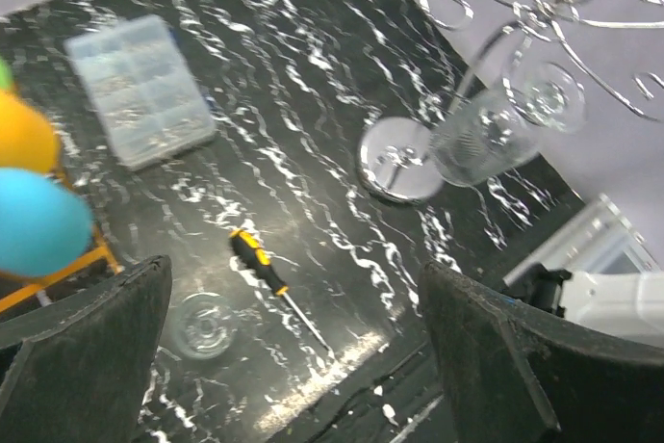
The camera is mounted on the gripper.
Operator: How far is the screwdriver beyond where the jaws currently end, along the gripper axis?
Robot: around 0.239 m
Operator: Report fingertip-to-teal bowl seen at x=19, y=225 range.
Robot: around 0.239 m
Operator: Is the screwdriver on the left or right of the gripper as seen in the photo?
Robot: left
